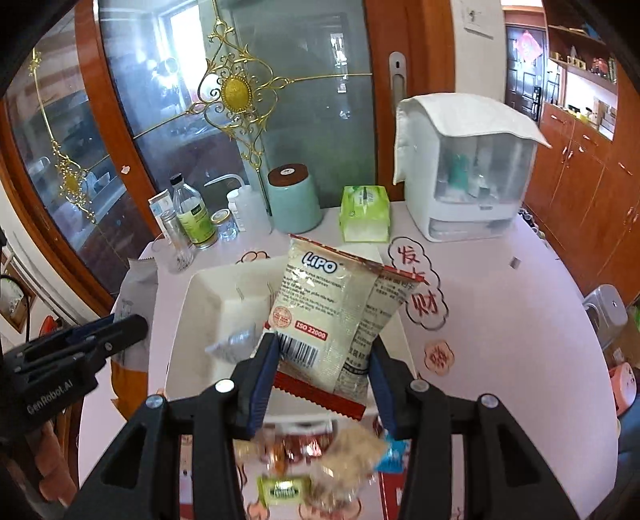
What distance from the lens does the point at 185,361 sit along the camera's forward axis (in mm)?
309

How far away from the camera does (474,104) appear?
27.7cm

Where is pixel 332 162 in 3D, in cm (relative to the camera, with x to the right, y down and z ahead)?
(2.7, -27.8, 55.7)

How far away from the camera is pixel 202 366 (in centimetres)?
34.5

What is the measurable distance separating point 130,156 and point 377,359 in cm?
71.4

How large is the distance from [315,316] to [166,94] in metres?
0.612

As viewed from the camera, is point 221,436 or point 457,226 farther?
point 457,226

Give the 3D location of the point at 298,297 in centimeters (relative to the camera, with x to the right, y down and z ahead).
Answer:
(-1.0, 1.0, 11.1)

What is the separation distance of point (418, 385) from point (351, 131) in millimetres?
567

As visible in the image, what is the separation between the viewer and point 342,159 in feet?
1.812

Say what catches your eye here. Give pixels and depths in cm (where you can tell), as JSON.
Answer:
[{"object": "green candy", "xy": [284, 486]}, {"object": "LIPO biscuit bag", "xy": [332, 296], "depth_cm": 10.5}, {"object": "silver packet", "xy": [234, 344], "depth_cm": 31.8}, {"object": "white cloth-covered organiser", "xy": [468, 176], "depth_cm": 37.6}]

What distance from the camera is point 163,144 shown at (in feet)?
1.487

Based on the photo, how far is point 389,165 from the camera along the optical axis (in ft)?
1.767

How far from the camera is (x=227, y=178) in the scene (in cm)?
55.1

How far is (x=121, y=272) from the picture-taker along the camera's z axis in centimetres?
82.8

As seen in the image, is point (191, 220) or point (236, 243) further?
point (236, 243)

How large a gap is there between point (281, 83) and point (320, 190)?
29.6 centimetres

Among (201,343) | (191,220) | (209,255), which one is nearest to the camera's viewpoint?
(201,343)
